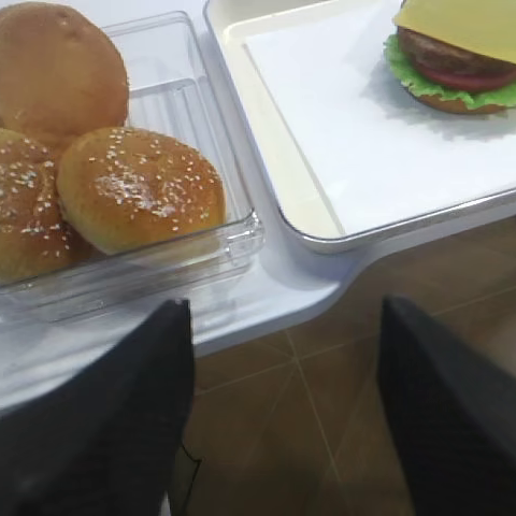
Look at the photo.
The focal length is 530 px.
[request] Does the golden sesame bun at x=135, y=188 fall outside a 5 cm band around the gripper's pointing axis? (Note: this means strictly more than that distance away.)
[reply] yep
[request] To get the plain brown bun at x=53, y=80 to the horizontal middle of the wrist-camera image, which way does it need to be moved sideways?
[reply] right
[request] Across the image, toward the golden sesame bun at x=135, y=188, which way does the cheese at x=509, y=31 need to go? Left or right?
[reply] left
